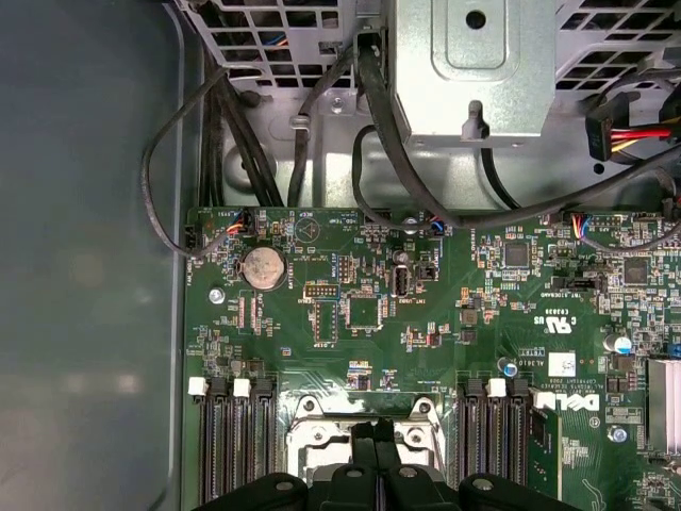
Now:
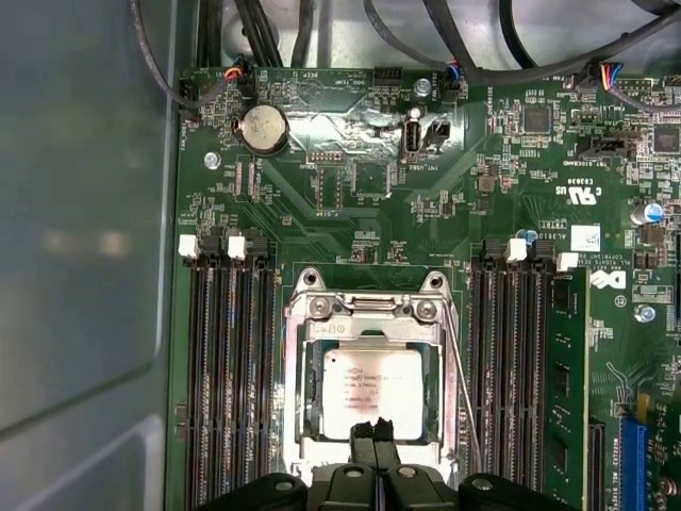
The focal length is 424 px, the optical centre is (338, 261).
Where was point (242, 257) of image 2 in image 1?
[246, 395]
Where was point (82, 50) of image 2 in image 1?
[101, 254]
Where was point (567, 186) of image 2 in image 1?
[545, 316]
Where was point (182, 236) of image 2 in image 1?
[191, 378]
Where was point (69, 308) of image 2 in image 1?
[95, 489]
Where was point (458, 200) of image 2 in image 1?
[444, 331]
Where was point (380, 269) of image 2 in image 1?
[373, 396]
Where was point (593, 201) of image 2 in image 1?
[568, 330]
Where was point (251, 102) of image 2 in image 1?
[252, 240]
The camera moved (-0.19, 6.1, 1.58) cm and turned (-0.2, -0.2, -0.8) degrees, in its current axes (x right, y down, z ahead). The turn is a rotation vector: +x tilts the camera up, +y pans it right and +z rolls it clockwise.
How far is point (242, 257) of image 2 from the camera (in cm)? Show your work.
Same point in image 1: (246, 395)
Lens distortion: small
With the camera's turn undone = (246, 395) rotated by (0.2, 0.2, 0.8) degrees = (246, 392)
Parallax in y = 392 − 257 = 135 px
Pixels from centre = 392 − 261 = 131 px
Depth = (focal length × move down − pixels from centre × move ahead) ÷ parallax = (424 × 6.1 − 131 × 1.58) ÷ 135 = (2586.4 − 206.98) ÷ 135 = 2379.42 ÷ 135 = 17.6 cm
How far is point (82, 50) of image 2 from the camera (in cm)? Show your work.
Same point in image 1: (101, 254)
Lens distortion: small
With the camera's turn undone = (101, 254) rotated by (0.2, 0.2, 0.8) degrees = (103, 249)
Parallax in y = 249 − 50 = 199 px
Pixels from centre = 249 − 261 = -12 px
Depth = (focal length × move down − pixels from centre × move ahead) ÷ parallax = (424 × 6.1 − (-12) × 1.58) ÷ 199 = (2586.4 − (-18.96)) ÷ 199 = 2605.36 ÷ 199 = 13.1 cm
